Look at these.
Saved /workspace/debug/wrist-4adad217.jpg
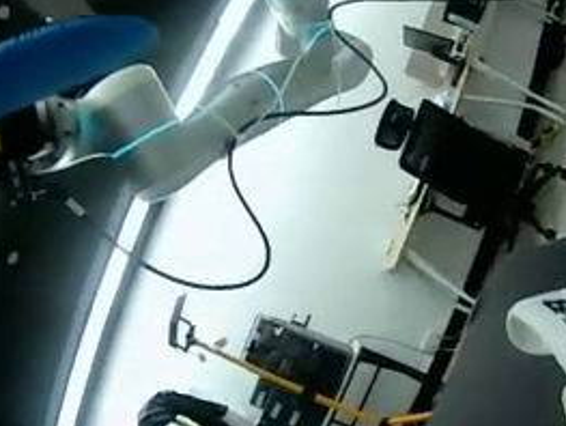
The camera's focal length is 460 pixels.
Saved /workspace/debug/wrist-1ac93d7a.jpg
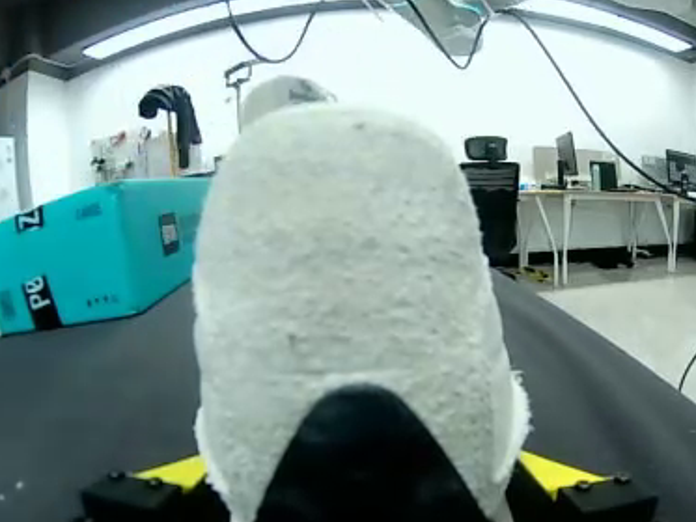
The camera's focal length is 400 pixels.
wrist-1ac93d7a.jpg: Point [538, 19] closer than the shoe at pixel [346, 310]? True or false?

False.

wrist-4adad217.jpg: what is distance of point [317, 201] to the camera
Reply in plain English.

That's 3.25 metres.

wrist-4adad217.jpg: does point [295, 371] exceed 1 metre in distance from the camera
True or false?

True.

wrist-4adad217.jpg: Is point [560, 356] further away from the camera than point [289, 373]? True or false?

False.

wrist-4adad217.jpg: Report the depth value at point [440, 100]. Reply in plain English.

The camera is 3.13 metres from point [440, 100].

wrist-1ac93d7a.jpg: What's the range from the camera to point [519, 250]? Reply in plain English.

Approximately 3.18 metres.

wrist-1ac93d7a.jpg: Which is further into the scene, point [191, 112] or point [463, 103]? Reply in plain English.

My answer is point [463, 103].

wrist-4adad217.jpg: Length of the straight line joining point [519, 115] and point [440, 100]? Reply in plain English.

Around 0.64 metres.

